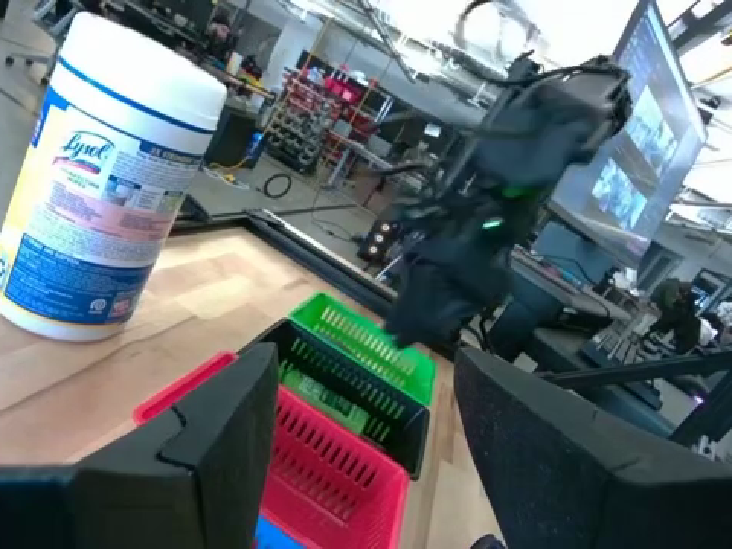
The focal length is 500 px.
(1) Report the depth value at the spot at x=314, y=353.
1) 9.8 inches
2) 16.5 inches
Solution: 2
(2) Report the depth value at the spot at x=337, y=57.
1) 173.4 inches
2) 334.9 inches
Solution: 1
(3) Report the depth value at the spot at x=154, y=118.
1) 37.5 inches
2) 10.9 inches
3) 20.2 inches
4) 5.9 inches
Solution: 2
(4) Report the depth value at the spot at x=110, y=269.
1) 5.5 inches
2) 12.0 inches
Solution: 2
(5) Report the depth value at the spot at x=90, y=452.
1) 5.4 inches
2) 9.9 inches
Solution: 2
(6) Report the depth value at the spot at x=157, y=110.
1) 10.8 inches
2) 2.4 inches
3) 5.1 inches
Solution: 1
